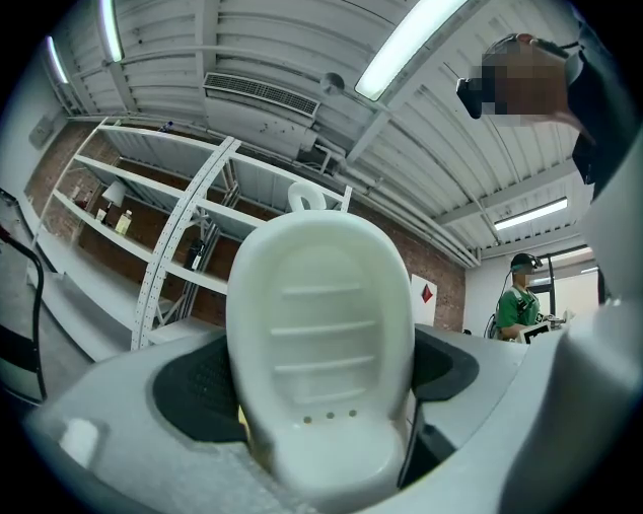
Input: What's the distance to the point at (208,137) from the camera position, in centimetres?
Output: about 130.7 cm
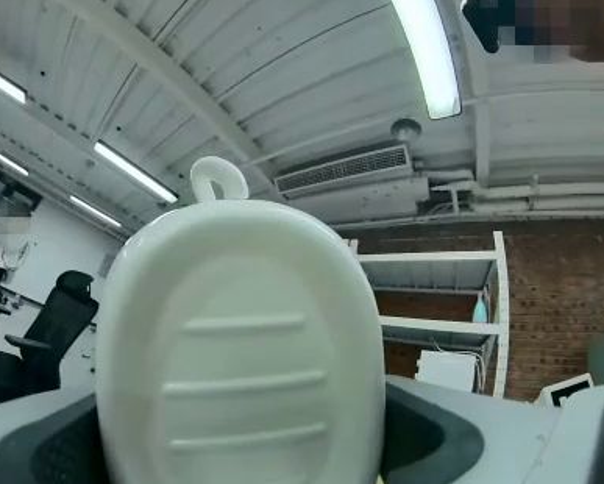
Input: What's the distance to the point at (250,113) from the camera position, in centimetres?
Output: about 188.9 cm
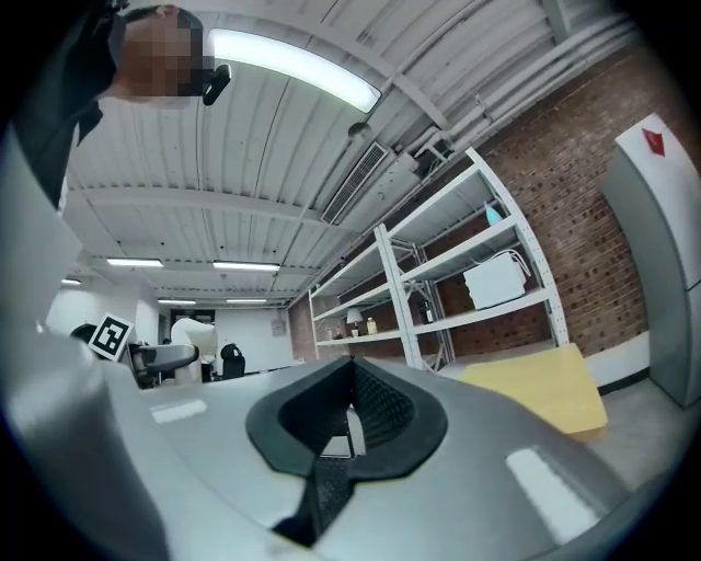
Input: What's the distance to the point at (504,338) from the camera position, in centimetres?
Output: about 107.2 cm
